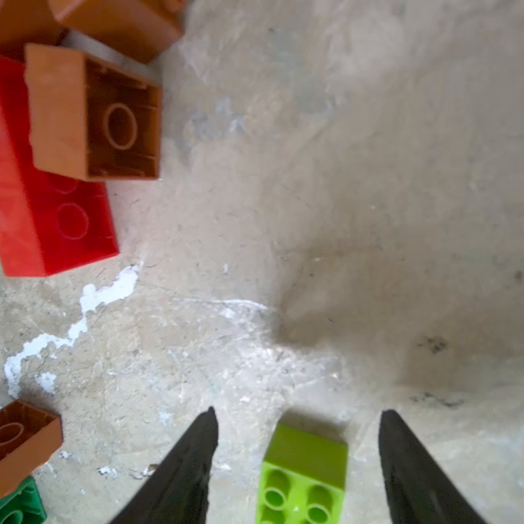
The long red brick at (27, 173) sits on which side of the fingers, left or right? Pretty sure it's left.
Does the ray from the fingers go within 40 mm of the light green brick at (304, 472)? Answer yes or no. yes
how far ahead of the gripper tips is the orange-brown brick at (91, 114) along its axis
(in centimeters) 3.5 cm.
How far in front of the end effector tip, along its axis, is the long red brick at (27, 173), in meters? 0.032 m ahead.
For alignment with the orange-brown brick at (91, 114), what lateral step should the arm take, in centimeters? From here, 6.3 cm to the left.
